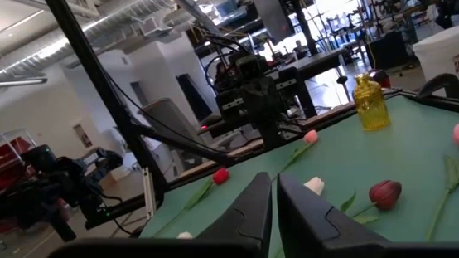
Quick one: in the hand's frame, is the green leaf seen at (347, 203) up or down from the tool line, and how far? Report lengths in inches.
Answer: 7 down
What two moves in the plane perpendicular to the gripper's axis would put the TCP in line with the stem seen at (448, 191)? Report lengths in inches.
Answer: 10 right, 5 down
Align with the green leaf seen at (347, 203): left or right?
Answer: right
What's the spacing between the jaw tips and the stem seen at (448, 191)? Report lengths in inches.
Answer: 14
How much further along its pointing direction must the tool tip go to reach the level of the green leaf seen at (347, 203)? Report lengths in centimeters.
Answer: 23
